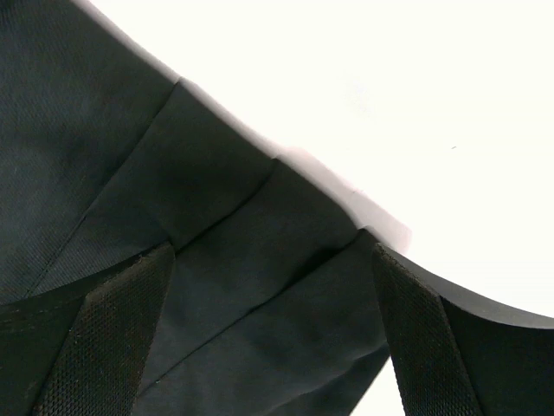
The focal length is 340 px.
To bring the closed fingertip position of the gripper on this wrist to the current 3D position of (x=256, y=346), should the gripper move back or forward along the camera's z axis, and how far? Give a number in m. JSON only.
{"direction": "forward", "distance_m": 0.031}

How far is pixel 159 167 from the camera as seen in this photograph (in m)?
0.142

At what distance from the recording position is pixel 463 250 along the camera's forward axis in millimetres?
200

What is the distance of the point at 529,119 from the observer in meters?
0.164

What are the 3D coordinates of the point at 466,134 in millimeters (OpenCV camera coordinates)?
(87, -34, 163)

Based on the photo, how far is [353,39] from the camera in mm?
134

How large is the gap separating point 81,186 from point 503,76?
0.626ft

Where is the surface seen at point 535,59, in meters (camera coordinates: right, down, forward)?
(0.111, -0.065, 0.149)

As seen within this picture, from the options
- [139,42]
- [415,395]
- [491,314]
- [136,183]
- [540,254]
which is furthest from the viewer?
[540,254]

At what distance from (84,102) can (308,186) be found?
0.314ft

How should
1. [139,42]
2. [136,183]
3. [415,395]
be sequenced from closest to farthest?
[415,395] → [139,42] → [136,183]

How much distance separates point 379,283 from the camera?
13.5cm

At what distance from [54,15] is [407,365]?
0.162 meters

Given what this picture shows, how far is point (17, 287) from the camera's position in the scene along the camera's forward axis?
15.4cm

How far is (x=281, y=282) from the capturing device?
16.9 centimetres

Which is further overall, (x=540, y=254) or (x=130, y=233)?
(x=540, y=254)

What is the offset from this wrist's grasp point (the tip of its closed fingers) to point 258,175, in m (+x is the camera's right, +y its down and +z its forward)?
(-0.006, -0.032, 0.001)

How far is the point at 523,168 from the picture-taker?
177 millimetres

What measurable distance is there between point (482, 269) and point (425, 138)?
0.105 meters

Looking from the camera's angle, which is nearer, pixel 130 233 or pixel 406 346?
pixel 406 346

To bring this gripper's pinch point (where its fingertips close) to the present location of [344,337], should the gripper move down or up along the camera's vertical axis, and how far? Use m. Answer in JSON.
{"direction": "down", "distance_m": 0.049}

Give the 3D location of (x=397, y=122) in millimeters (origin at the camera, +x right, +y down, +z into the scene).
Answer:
(52, -38, 154)

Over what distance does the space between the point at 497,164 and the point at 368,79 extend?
0.087 meters

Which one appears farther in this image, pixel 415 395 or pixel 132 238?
pixel 132 238

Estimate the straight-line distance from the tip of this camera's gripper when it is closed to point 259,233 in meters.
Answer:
0.012

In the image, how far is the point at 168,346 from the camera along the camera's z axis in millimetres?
176

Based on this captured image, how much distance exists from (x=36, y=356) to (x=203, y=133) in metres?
0.095
